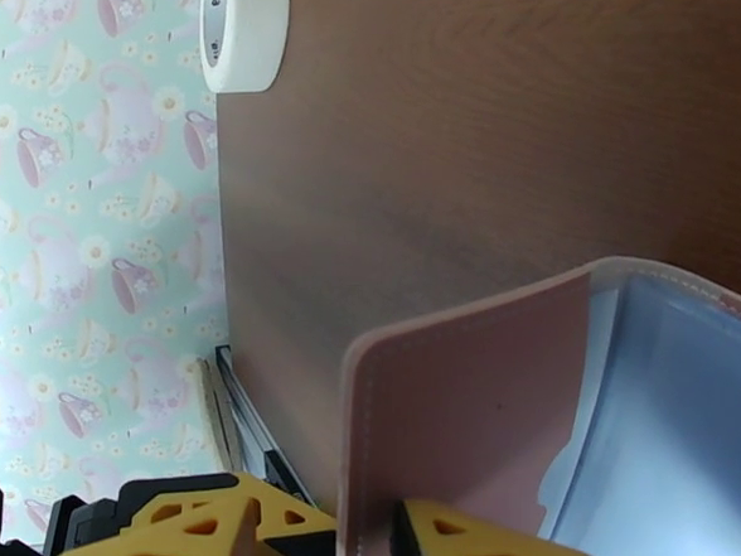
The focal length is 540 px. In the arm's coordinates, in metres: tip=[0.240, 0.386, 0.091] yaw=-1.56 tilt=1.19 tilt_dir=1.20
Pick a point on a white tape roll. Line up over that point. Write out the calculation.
White tape roll: at (245, 11)
Spot straight below the gripper: (498, 460)
Error right in the image ≈ -0.226 m
Error up in the image ≈ 0.156 m
Image right, in the arm's axes = (cos(yaw), sin(yaw)) = (cos(-1.56), sin(-1.56)) = (0.011, -1.000)
Image up, in the arm's axes = (-sin(yaw), cos(yaw)) = (1.000, 0.011)
Move = error right × image right + error up × image up = -0.226 × (0.011, -1.000) + 0.156 × (1.000, 0.011) = (0.154, 0.228) m
Goal = tip + move = (0.240, 0.386) + (0.154, 0.228) = (0.394, 0.614) m
Distance to move = √(0.154² + 0.228²) = 0.275 m
Lined up to begin with (within 0.02 m)? 0.275 ≥ 0.02, so no
